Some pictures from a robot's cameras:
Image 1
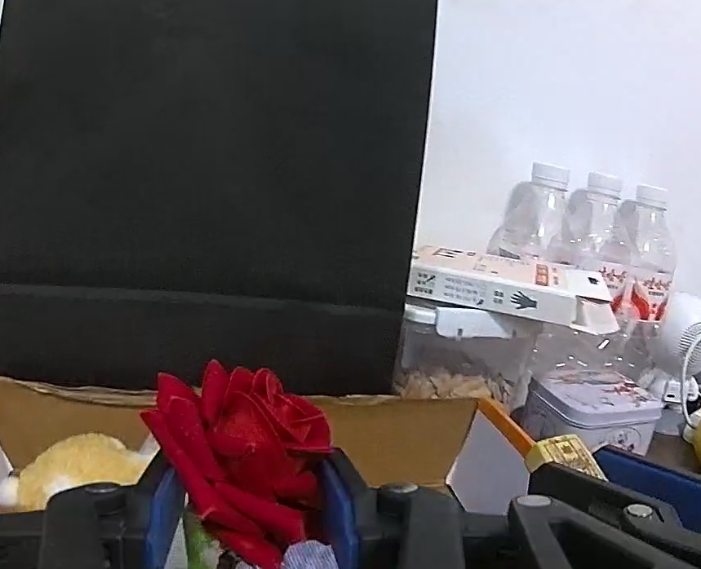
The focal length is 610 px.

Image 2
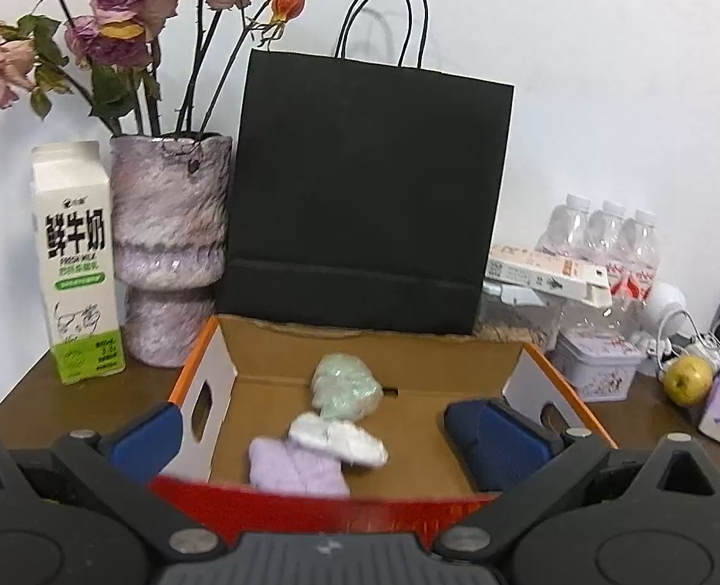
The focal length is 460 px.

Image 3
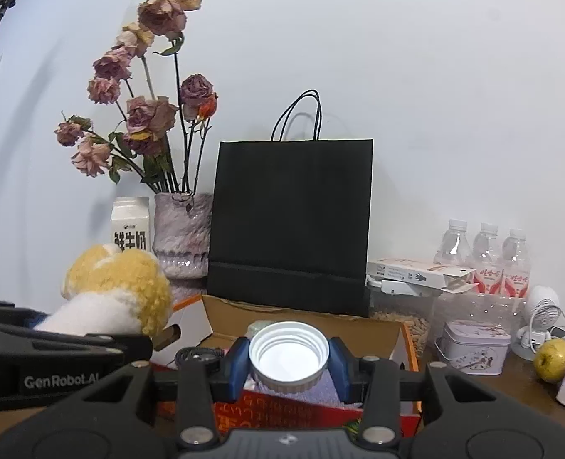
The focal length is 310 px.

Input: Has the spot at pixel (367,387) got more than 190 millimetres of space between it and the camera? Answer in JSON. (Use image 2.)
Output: {"value": true}
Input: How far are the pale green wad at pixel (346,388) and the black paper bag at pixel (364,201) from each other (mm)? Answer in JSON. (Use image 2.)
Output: {"value_mm": 170}
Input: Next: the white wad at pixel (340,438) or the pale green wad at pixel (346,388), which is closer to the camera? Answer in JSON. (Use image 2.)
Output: {"value": "white wad"}
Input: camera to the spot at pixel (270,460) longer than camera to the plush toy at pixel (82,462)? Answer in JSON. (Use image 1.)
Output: {"value": false}
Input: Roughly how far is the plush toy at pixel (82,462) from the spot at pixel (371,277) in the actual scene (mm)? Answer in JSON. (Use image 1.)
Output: {"value_mm": 195}
